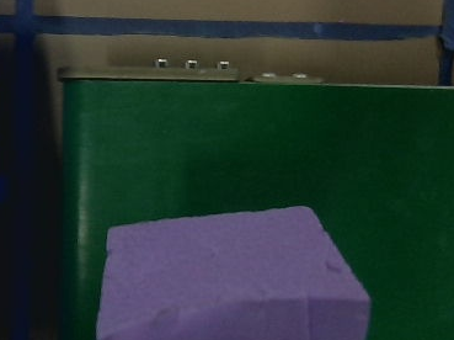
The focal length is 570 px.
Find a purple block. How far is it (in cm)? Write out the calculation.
Pixel: (234, 314)
Opposite edges: (97, 336), (364, 336)
Apparent size = 364 - 97 = 267 px
True size: about 5.6 cm
Depth = focal length * true size / apparent size = 570 * 5.6 / 267 = 12.0 cm
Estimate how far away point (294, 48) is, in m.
0.322
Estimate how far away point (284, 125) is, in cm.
25.4
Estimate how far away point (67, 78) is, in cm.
25.0
